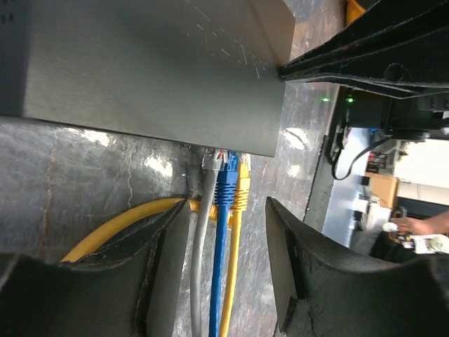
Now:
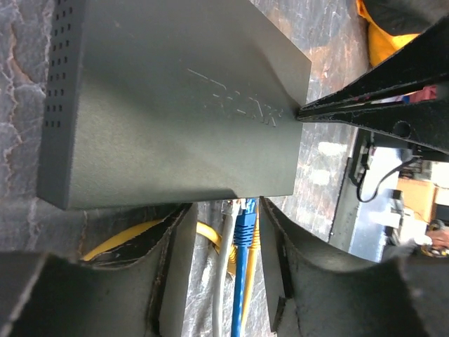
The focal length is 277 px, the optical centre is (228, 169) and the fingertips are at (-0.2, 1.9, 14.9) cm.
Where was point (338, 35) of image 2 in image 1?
[320, 6]
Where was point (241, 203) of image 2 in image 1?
[223, 158]
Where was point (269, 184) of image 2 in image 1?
[252, 142]
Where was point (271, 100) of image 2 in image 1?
[256, 50]
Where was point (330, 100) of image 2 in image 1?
[317, 53]
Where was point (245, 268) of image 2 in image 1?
[228, 230]
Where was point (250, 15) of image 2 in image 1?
out of view
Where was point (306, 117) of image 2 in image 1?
[291, 74]
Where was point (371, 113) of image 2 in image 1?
[360, 60]
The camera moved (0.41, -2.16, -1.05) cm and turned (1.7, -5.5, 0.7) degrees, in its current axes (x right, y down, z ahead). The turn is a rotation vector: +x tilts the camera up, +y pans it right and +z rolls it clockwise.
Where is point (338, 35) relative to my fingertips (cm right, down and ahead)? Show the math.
Same point in image 1: (320, 6)
Lens distortion: small
With the camera's turn undone = (320, 6) rotated by (-1.7, 5.5, -0.7) degrees = (347, 10)
Shift in y = 10 - 35 = -25 px
Pixels from centre = 10 - 169 = -159 px
Depth = (focal length * move down - pixels from centre * move ahead) / shift = (277 * (-2.16) - (-159) * (-1.05)) / (-25) = (-598.32 - 166.95) / (-25) = -765.27 / (-25) = 30.6 cm
Right of the camera ~ 12.3 cm
Down from the camera ~ -15.0 cm
Offset = (right, down, depth) - fingertips = (12.3, -15.0, 30.6) - (-0.2, 1.9, 14.9) = (12.5, -16.9, 15.7) cm
Between the fingers? no
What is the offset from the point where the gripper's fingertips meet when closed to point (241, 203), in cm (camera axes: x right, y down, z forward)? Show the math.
Same point in image 1: (223, 158)
Lens distortion: small
With the camera's turn undone = (223, 158) rotated by (-1.7, 5.5, -0.7) degrees = (250, 166)
Shift in y = 166 - 203 = -37 px
Pixels from centre = 166 - 169 = -3 px
Depth = (focal length * move down - pixels from centre * move ahead) / shift = (277 * (-2.16) - (-3) * (-1.05)) / (-37) = (-598.32 - 3.15) / (-37) = -601.47 / (-37) = 16.3 cm
Right of the camera = (x - centre x) * depth / focal length = (241 - 228) * 16.3 / 277 = 0.8 cm
Down from the camera = (y - centre y) * depth / focal length = (203 - 169) * 16.3 / 277 = 2.0 cm
Offset = (right, down, depth) - fingertips = (0.8, 2.0, 16.3) - (-0.2, 1.9, 14.9) = (1.0, 0.1, 1.4) cm
Between the fingers? maybe
